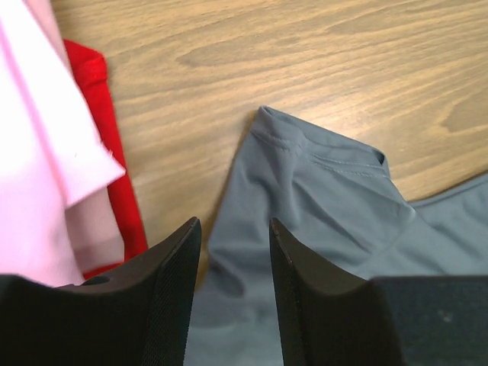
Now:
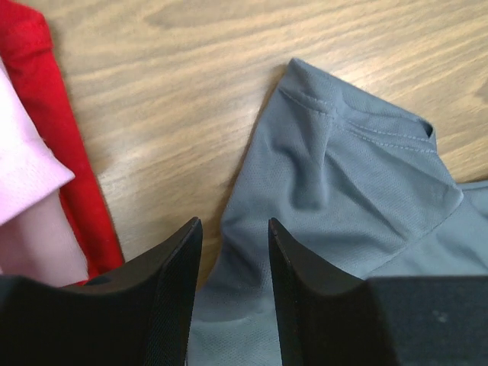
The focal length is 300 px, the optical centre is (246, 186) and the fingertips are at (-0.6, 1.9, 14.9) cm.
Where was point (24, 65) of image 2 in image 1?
[86, 91]
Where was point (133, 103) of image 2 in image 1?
[164, 122]
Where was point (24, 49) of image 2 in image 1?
[88, 80]
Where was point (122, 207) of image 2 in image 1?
[147, 207]
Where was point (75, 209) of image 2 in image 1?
[114, 205]
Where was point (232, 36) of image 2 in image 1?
[243, 74]
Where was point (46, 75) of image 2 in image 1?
[100, 99]
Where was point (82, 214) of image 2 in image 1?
[120, 210]
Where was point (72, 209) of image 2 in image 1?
[113, 205]
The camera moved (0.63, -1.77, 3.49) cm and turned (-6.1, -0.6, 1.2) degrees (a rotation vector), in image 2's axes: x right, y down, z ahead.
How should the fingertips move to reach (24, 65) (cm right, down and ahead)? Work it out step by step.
Same point in image 1: (86, 91)
Lens distortion: small
With the camera's turn undone = (86, 91) rotated by (6.1, 0.6, -1.2) degrees = (81, 59)
Parallax in x = 81 − 24 = 57 px
Pixels from centre = 81 − 246 = -165 px
Depth = (focal length × move right − pixels from centre × move ahead) / parallax = (300 × 0.63 − (-165) × 3.49) / 57 = (189 − (-575.85)) / 57 = 764.85 / 57 = 13.4 cm
Right of the camera ≈ -10.1 cm
Down from the camera ≈ -5.5 cm
Offset = (right, down, depth) − fingertips = (-10.1, -5.5, 13.4) − (-0.6, 1.9, 14.9) = (-9.5, -7.4, -1.5) cm
Is that point where the fingertips would close? no
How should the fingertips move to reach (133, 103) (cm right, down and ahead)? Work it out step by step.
Same point in image 1: (164, 122)
Lens distortion: small
With the camera's turn undone = (164, 122) rotated by (6.1, 0.6, -1.2) degrees = (163, 90)
Parallax in x = 163 − 133 = 30 px
Pixels from centre = 163 − 246 = -83 px
Depth = (focal length × move right − pixels from centre × move ahead) / parallax = (300 × 0.63 − (-83) × 3.49) / 30 = (189 − (-289.67)) / 30 = 478.67 / 30 = 16.0 cm
Right of the camera = (x − centre x) × depth / focal length = (133 − 246) × 16.0 / 300 = -6.0 cm
Down from the camera = (y − centre y) × depth / focal length = (103 − 186) × 16.0 / 300 = -4.4 cm
Offset = (right, down, depth) − fingertips = (-6.0, -4.4, 16.0) − (-0.6, 1.9, 14.9) = (-5.4, -6.3, 1.1) cm
Is that point where the fingertips would close? no
